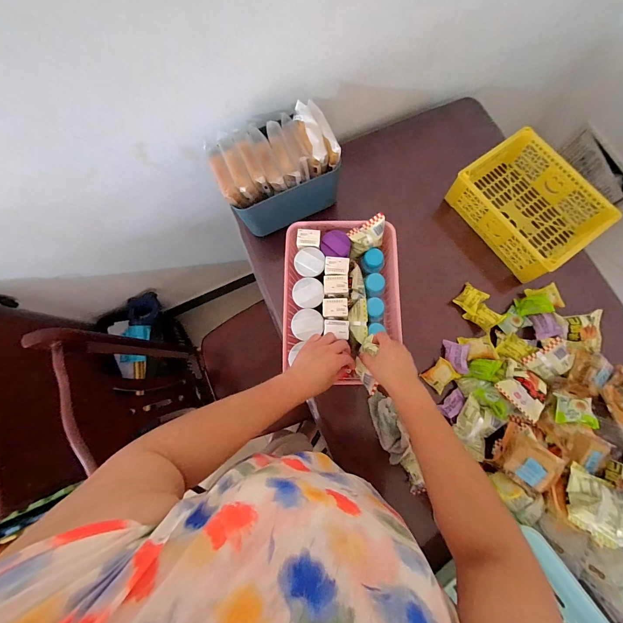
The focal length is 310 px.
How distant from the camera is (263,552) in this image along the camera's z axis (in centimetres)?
24.9

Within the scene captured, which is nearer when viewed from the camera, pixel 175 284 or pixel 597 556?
pixel 597 556

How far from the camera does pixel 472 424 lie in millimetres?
607

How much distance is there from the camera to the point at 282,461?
0.403 m

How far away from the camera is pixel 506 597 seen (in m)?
0.289

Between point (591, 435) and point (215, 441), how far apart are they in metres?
0.684

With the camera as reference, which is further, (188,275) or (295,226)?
(188,275)

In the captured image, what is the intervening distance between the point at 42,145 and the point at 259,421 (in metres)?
0.838

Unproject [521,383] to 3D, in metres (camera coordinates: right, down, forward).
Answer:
(0.415, 0.140, 0.582)

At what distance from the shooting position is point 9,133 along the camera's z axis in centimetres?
69.1

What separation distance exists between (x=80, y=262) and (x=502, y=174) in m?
1.311

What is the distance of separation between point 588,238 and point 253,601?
853 millimetres

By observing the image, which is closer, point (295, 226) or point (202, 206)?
point (295, 226)

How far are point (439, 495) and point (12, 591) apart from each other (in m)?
0.387

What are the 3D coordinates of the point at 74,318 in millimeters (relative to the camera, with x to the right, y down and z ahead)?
(-834, 21, 1147)

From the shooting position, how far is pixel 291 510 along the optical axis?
0.978 ft

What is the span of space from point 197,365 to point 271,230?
0.569m

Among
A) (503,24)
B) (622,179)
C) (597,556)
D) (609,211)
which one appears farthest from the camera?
(622,179)

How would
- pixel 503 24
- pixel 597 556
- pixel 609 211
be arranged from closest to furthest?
1. pixel 597 556
2. pixel 609 211
3. pixel 503 24

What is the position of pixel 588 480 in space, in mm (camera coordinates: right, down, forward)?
(512, 309, 542)

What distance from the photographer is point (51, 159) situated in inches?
31.31

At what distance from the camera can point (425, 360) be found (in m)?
0.715

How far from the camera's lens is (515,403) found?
1.915 ft
